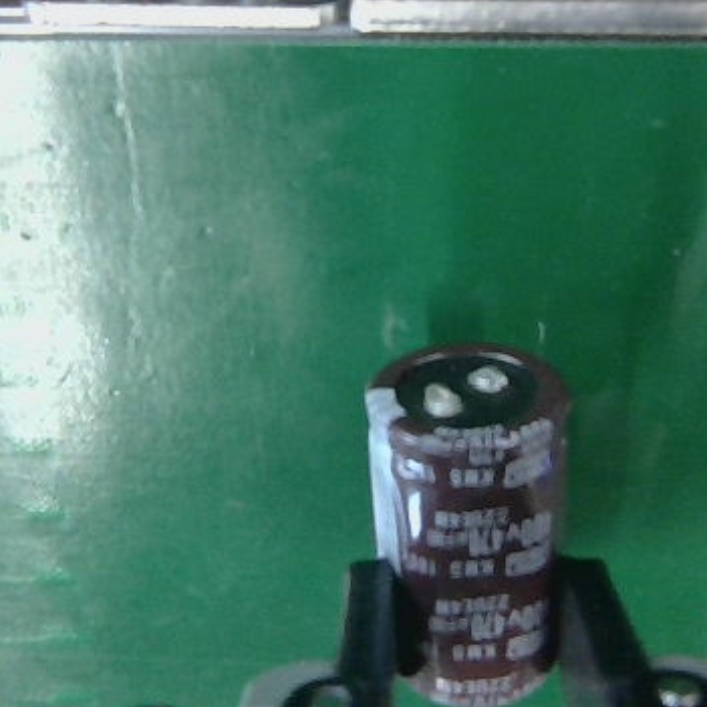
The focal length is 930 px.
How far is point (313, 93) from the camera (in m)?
0.139
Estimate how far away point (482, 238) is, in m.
0.148
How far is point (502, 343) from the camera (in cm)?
15.6
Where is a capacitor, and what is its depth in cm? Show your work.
Pixel: (470, 415)
Endpoints: (375, 526), (560, 526)
Apparent size = 560 − 375 = 185 px
True size ≈ 2.9 cm
Distance = focal length × true size / apparent size = 930 × 2.9 / 185 = 14.6 cm
